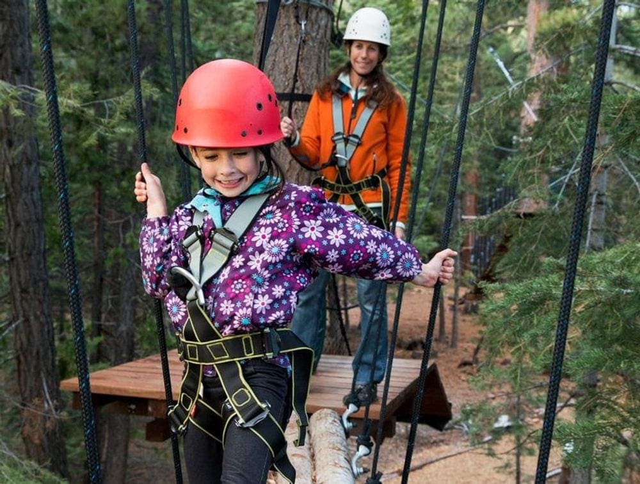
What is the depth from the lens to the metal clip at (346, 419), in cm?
364.5
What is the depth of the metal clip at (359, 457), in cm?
322.1
